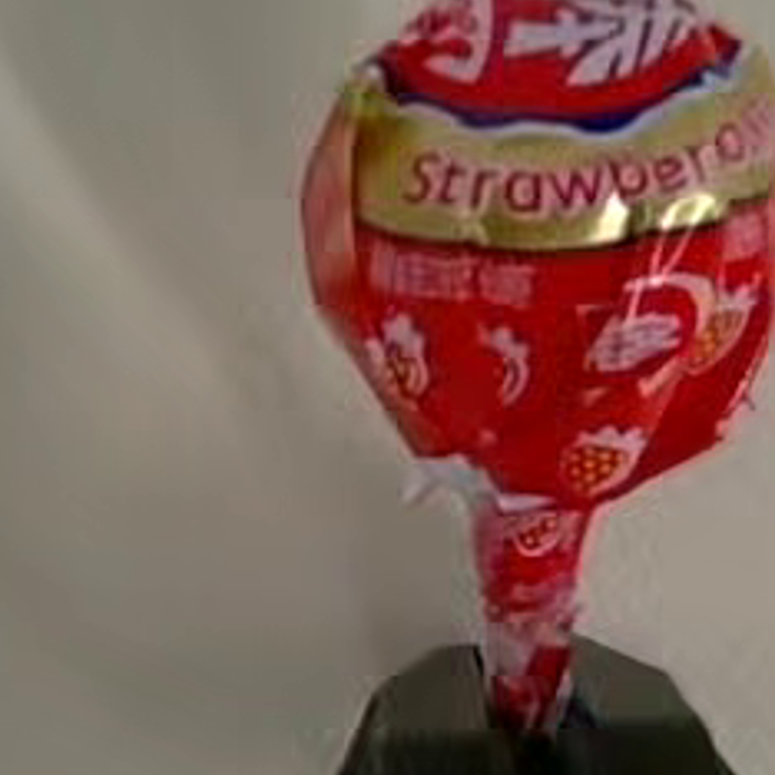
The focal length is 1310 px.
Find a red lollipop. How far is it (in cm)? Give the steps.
Pixel: (554, 240)
Endpoints: (309, 159), (727, 433)
Span in pixels = √((727 − 309)² + (433 − 159)²) = 500 px
Physical span ≈ 2.8 cm
Depth = focal length × physical span / span in pixels = 1310 × 2.8 / 500 = 7.3 cm
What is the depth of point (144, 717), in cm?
10.3
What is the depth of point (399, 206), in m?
0.069
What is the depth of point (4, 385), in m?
0.101
